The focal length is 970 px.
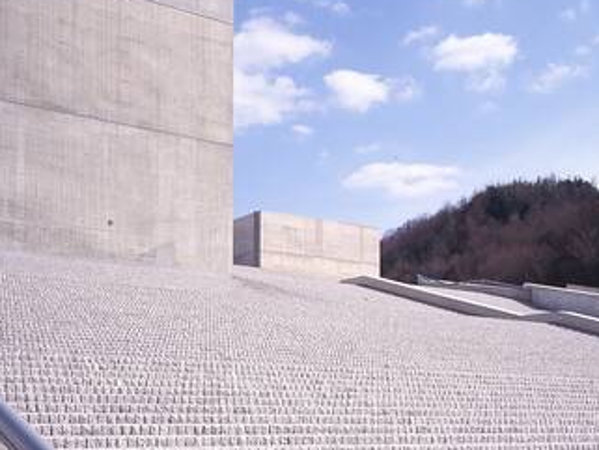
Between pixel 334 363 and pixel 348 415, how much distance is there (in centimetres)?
237

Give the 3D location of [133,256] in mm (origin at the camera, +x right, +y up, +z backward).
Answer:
(-3433, -664, -20361)

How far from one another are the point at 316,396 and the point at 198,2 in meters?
15.3

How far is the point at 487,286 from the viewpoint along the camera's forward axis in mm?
25439

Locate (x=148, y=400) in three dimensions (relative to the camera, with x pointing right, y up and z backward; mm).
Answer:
(-1098, -1284, -7141)

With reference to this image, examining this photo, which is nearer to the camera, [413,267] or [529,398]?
[529,398]

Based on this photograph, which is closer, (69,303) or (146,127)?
(69,303)

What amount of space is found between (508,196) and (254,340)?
4637 centimetres

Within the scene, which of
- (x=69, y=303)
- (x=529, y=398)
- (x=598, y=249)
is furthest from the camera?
(x=598, y=249)

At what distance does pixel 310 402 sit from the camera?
7.88 metres

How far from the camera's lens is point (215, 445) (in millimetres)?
6244

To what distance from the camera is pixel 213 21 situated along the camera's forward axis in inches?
868

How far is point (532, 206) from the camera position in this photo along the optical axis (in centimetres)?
5317

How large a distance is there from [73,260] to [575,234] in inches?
964

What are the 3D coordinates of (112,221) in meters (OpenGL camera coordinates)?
(-3.80, 0.07, -20.06)

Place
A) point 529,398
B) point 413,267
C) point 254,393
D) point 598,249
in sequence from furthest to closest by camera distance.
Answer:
point 413,267 > point 598,249 > point 529,398 > point 254,393

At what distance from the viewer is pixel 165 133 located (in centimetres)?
2096

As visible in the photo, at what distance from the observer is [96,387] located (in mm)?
7347

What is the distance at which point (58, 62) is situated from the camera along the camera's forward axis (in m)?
19.7

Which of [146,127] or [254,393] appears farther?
[146,127]

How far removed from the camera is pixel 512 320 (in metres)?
17.0

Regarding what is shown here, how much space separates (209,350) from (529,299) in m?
13.8

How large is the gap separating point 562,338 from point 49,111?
11.0 meters
